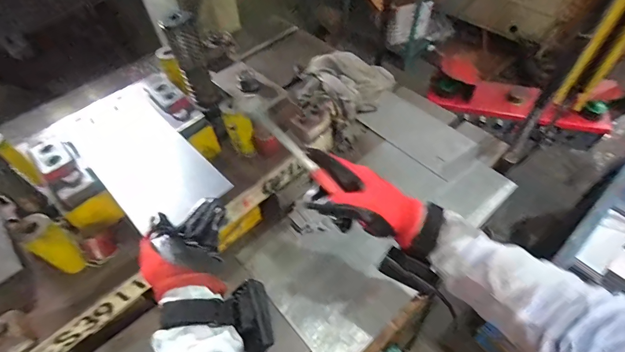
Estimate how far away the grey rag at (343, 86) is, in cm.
84.4
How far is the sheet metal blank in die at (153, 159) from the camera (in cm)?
50.3
